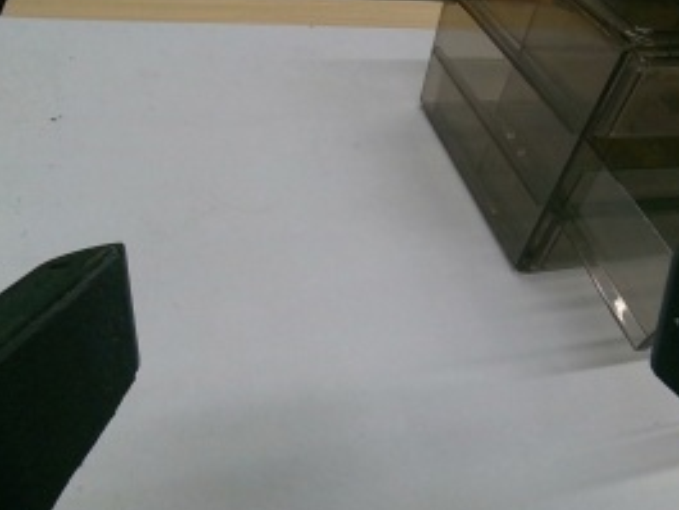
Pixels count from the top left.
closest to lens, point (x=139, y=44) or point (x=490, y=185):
point (x=490, y=185)
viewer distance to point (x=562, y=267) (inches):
9.8
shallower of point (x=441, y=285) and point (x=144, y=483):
point (x=144, y=483)
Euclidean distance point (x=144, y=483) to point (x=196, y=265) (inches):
3.4
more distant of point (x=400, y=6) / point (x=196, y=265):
point (x=400, y=6)
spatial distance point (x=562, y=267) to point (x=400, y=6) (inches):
11.1
